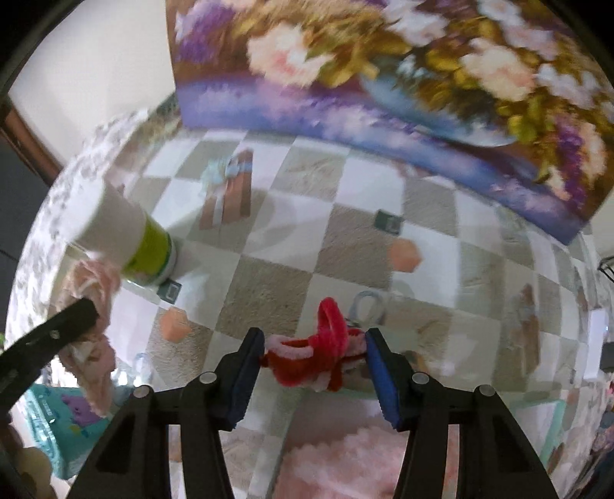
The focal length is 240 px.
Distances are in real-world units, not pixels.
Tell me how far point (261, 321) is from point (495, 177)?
280 millimetres

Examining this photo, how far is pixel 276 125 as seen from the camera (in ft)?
0.738

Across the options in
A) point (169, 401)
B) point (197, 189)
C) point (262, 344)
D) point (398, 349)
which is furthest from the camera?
point (197, 189)

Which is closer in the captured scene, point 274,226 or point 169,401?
point 169,401

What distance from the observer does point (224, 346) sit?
0.165 meters

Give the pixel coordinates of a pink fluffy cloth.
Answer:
(345,461)

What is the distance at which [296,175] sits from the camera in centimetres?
21.3

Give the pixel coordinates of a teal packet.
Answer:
[65,422]

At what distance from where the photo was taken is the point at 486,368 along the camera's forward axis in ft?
0.495

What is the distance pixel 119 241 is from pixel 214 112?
20.2 centimetres

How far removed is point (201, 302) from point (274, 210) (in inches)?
3.93

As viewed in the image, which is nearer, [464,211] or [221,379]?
[221,379]

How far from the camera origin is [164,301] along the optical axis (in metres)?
0.176

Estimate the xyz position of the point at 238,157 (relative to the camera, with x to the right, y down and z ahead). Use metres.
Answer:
(-0.078, -0.121, 0.224)

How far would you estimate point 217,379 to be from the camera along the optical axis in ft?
0.231

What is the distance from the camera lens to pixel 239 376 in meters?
0.075

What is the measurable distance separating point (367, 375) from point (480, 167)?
235mm

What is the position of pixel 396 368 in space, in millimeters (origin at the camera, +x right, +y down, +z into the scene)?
(32, 37, 79)

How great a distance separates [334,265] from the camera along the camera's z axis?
0.602ft
